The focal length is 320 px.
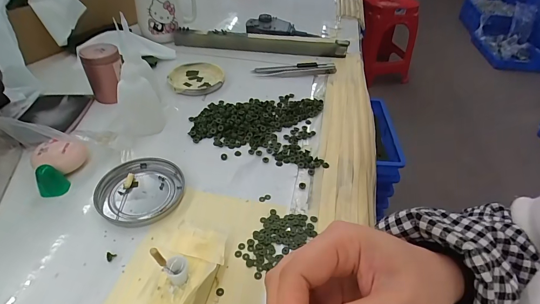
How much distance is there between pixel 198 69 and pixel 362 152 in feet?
0.913

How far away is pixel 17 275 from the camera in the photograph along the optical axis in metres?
0.243

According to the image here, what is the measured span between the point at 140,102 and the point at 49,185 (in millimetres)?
120

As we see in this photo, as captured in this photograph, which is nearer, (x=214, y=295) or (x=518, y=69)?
(x=214, y=295)

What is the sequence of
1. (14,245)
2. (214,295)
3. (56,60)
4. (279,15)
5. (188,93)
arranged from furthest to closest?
(279,15), (56,60), (188,93), (14,245), (214,295)

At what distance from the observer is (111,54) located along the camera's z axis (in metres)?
0.379

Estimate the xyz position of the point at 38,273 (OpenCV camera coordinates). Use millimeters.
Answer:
(-178, 94, 244)

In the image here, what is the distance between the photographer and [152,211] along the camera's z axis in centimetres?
28.9

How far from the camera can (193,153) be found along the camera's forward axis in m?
0.352

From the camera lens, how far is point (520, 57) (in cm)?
227.7

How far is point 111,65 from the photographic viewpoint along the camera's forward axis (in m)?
0.389

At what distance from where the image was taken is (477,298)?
19.2cm

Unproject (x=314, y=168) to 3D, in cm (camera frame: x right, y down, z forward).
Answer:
(4.7, 1.8, 33.7)

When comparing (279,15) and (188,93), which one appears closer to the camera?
(188,93)

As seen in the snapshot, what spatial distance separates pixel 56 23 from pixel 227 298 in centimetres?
48.4

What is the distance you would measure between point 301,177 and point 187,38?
1.175 ft

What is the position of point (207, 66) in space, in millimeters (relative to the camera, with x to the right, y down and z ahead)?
(-96, -131, 486)

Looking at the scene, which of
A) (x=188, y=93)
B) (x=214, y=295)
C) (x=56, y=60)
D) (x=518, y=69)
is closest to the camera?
(x=214, y=295)

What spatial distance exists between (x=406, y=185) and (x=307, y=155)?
5.141 ft

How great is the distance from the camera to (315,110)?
412 mm

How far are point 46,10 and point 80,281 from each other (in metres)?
0.417

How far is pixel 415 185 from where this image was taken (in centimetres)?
174.9

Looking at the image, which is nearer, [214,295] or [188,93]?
[214,295]
